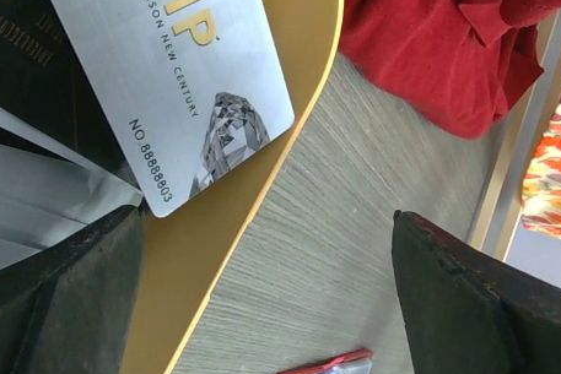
Q1. For the slowest grab of the silver VIP card located at 161,17, should the gripper parked at the left or right edge of the picture be used?
A1. Right

Q2. If arms enter from the left and right edges of the photo and the nearer arm always does the grasp, should the right arm take the silver VIP card located at 161,17?
A2. No

